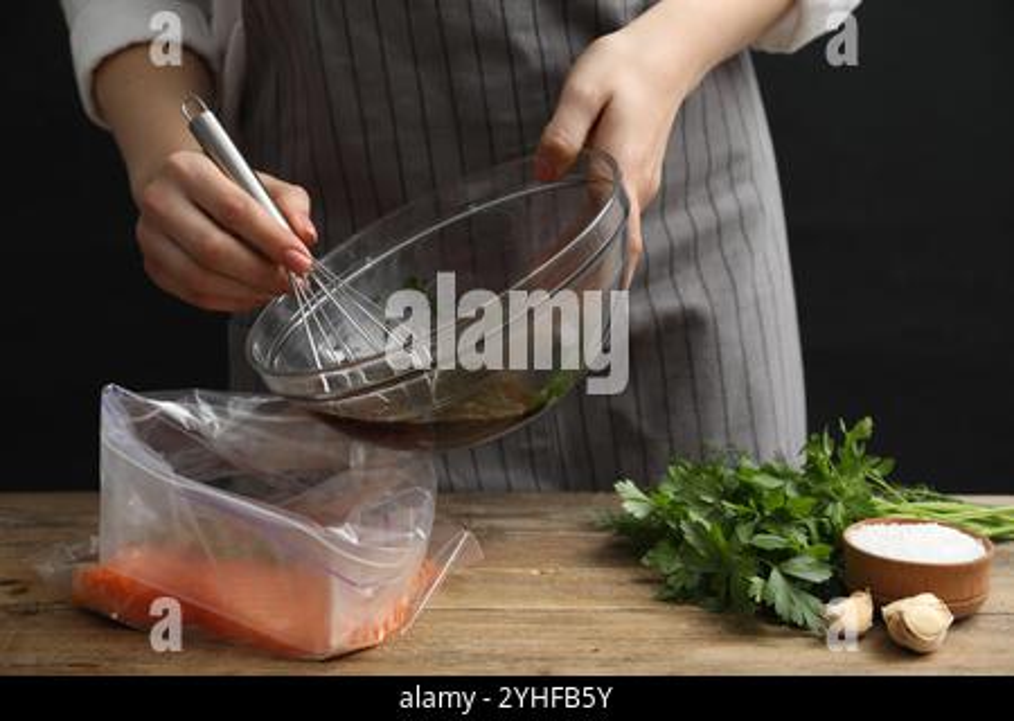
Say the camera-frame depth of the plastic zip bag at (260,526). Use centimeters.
Approximately 136.1 centimeters.
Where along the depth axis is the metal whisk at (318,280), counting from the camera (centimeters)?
Approximately 144.9 centimeters.
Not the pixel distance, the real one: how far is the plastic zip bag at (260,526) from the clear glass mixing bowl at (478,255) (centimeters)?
Approximately 23.9 centimeters.
